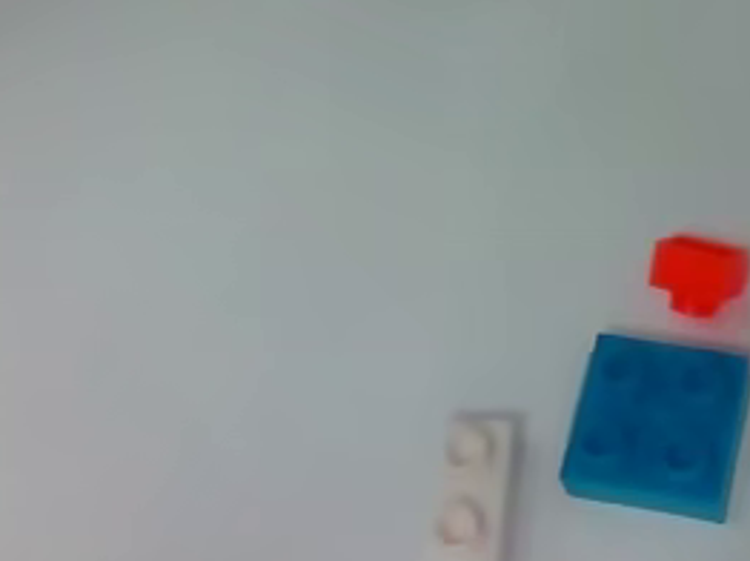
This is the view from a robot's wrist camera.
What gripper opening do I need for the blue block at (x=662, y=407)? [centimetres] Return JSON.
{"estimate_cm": 3.1}

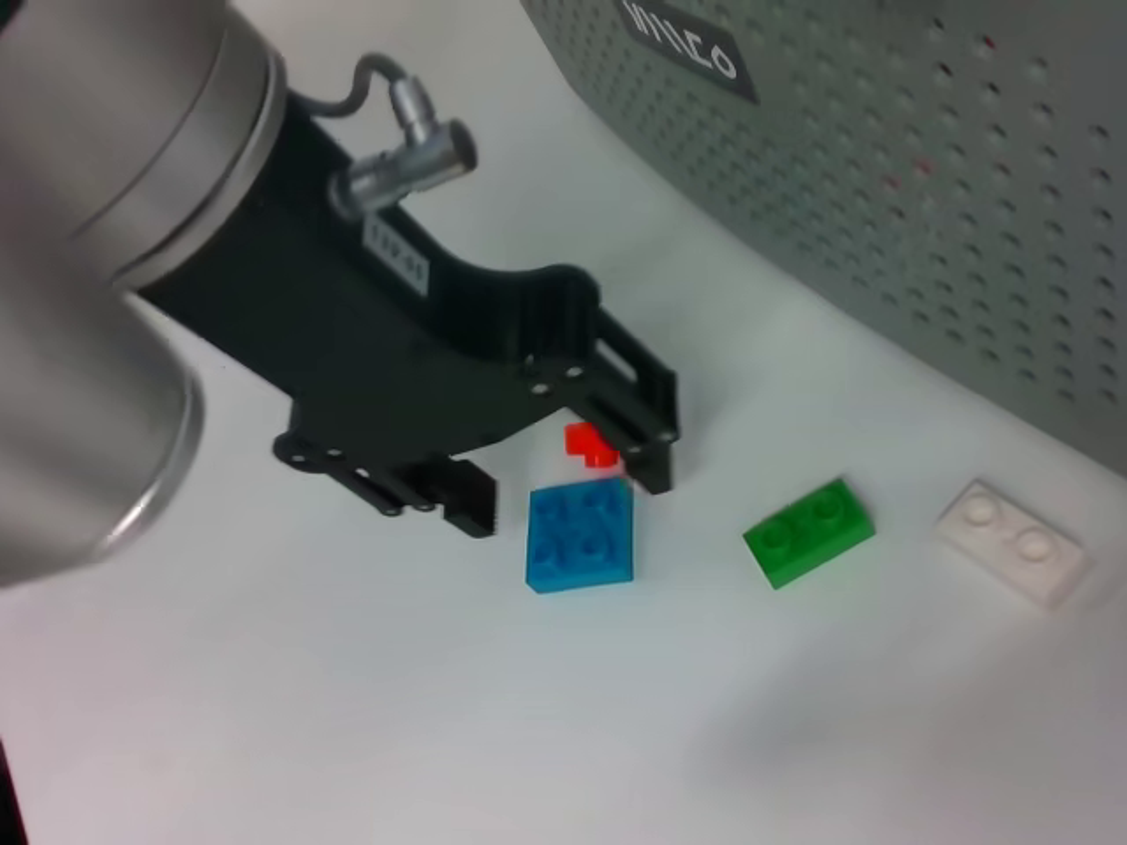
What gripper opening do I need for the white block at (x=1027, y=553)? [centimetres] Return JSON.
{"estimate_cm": 1.6}

